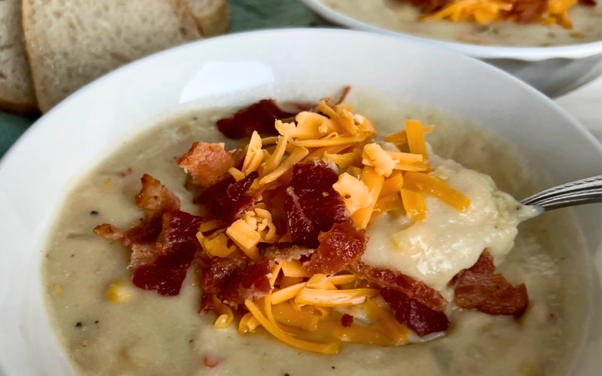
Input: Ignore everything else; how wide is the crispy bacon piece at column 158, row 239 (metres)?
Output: 0.027 metres
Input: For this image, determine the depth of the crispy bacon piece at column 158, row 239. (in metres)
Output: 0.182 metres
